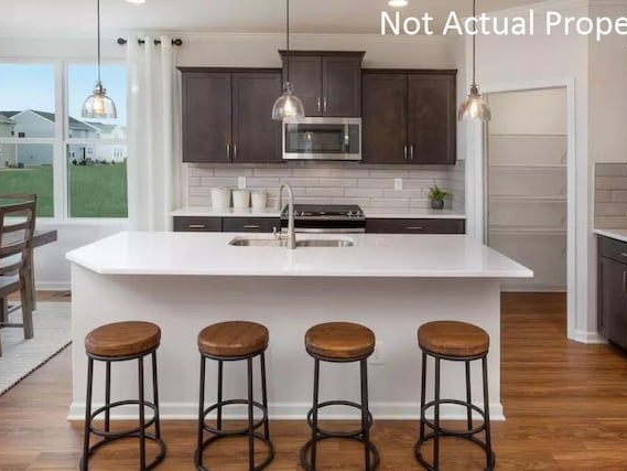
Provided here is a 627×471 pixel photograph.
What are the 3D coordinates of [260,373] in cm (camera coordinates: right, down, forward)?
(-28, 72, 308)

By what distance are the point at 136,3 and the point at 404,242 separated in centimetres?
293

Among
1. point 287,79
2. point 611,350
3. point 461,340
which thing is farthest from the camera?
point 287,79

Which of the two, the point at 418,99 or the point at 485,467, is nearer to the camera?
the point at 485,467

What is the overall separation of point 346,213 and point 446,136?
1.22 m

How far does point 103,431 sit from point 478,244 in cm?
224

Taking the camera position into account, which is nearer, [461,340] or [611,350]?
[461,340]

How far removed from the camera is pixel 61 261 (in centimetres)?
618

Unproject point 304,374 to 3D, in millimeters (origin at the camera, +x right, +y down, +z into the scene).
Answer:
(-46, 729, 3099)

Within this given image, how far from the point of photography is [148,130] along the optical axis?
5.65 m

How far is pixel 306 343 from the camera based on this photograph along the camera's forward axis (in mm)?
2569

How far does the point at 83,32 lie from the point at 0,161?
5.33ft

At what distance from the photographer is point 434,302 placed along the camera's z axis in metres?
3.04

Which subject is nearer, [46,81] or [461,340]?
[461,340]

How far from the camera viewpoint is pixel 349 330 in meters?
2.66

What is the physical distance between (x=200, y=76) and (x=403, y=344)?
11.4 ft

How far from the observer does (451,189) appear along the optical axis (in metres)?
5.81

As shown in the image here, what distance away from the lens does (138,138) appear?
5.66 m

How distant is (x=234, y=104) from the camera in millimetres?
5469

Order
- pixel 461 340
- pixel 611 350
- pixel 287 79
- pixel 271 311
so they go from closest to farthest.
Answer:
pixel 461 340 → pixel 271 311 → pixel 611 350 → pixel 287 79

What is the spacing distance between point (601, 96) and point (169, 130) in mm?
3728

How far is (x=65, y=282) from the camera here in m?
6.18

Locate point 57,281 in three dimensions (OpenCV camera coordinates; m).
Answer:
(-2.66, 0.48, 6.20)
